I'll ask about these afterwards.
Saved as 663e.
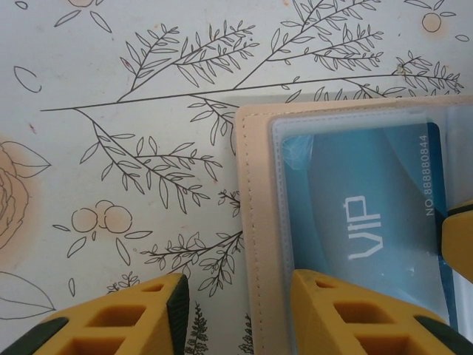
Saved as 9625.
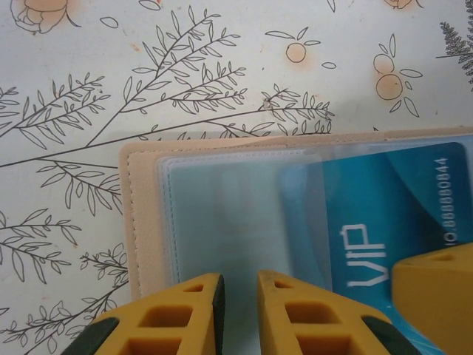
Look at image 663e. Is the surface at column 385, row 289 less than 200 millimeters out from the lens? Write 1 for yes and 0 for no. 1
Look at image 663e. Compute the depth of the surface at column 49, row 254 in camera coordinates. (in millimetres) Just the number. 93
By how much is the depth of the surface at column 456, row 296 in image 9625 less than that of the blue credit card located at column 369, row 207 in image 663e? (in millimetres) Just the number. 27
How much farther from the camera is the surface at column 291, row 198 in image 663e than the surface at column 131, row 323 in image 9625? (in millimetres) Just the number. 36
